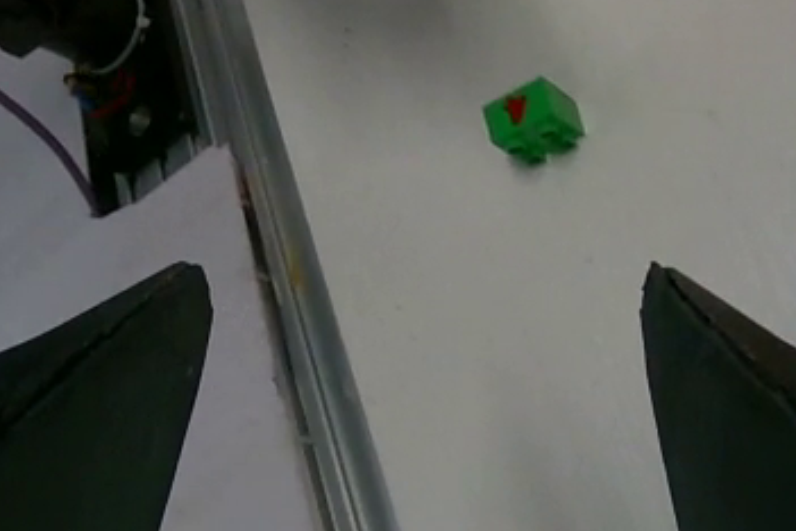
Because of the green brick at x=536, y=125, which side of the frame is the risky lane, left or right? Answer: right
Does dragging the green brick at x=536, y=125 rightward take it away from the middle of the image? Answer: yes
